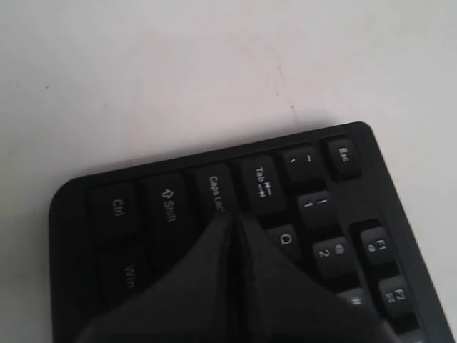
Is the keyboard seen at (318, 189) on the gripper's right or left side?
right
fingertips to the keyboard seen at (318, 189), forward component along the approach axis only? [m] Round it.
0.03
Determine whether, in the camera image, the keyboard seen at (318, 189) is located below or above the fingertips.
above
